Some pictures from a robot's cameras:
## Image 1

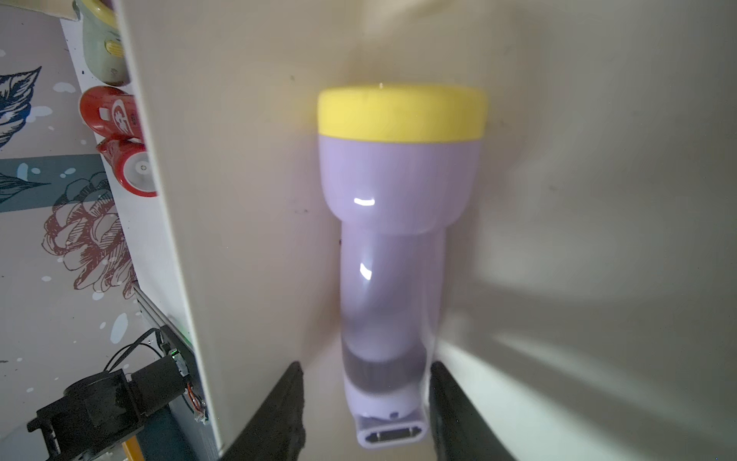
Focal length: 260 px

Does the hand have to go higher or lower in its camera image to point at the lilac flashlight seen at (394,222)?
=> Up.
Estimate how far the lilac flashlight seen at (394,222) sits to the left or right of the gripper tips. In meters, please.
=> Right 0.007 meters.
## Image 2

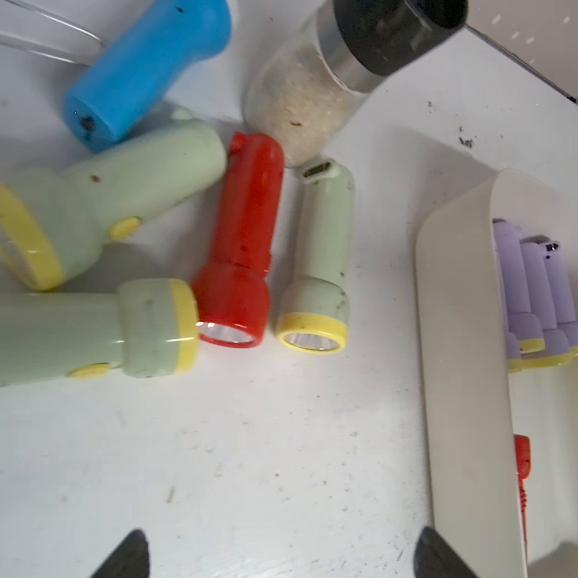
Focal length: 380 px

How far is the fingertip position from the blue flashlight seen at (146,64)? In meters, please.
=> About 0.213 meters.
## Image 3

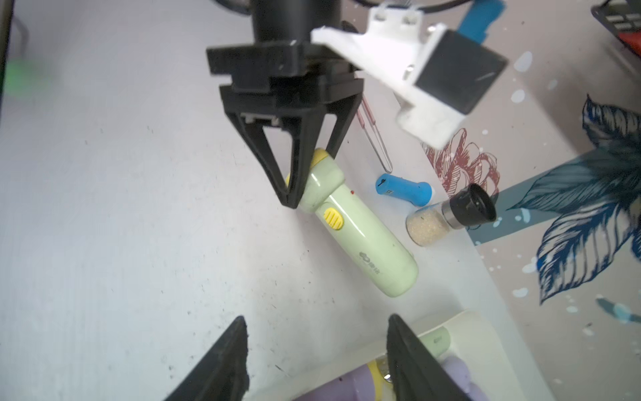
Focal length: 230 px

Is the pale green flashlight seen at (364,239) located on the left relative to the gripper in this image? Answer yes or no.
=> No.
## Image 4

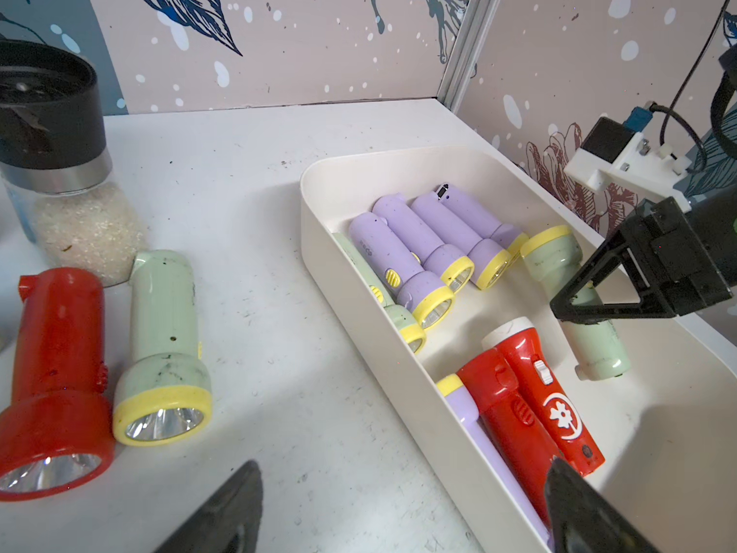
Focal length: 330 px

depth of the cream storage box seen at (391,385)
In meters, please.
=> About 0.233 meters.
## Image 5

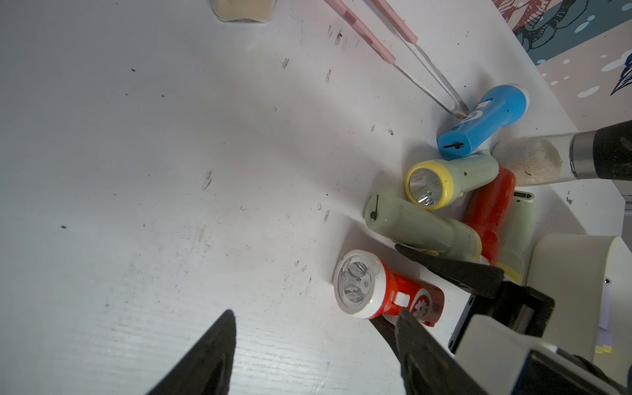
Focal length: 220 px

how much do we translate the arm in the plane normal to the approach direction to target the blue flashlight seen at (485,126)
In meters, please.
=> Right 0.185 meters and up 0.040 meters.
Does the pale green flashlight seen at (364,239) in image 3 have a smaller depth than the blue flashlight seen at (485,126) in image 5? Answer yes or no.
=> Yes.
